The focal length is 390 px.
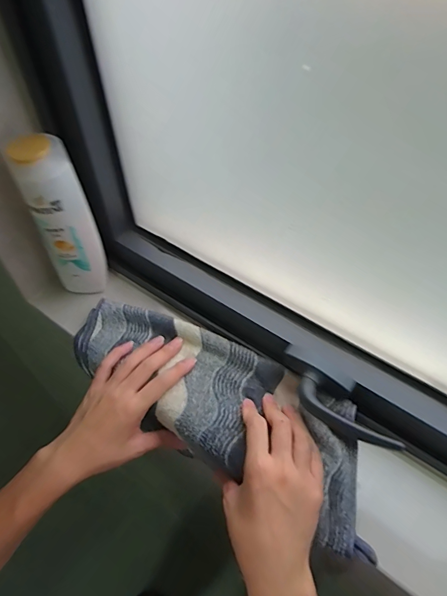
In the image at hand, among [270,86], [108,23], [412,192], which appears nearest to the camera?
[108,23]

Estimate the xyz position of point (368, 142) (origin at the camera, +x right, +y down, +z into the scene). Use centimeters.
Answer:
(20.9, -22.6, 57.4)

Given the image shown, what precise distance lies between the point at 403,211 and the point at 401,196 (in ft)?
0.069

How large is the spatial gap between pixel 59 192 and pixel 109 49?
0.480ft

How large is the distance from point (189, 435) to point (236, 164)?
37.8 centimetres

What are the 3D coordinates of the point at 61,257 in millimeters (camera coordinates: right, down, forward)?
(-197, -50, 470)

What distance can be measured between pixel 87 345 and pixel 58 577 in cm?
119.1

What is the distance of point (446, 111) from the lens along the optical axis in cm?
53.4

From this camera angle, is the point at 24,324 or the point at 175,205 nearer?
the point at 175,205

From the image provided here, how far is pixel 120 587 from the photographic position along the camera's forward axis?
4.196 ft

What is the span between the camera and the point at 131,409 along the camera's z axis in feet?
1.354

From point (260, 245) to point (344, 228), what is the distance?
0.428ft

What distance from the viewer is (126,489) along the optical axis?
1.352 meters

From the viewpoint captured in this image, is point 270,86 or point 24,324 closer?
point 270,86

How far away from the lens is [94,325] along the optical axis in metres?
0.487

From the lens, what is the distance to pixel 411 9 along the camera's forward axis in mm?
496

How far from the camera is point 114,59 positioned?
1.257ft

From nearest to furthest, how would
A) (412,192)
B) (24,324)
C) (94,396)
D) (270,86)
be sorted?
(94,396), (270,86), (412,192), (24,324)

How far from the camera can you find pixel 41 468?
15.60 inches

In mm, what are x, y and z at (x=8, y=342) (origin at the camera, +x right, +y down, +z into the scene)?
(-640, 133, 1156)

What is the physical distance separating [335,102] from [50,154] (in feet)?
1.278

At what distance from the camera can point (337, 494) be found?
37.1 cm

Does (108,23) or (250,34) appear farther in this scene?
(250,34)
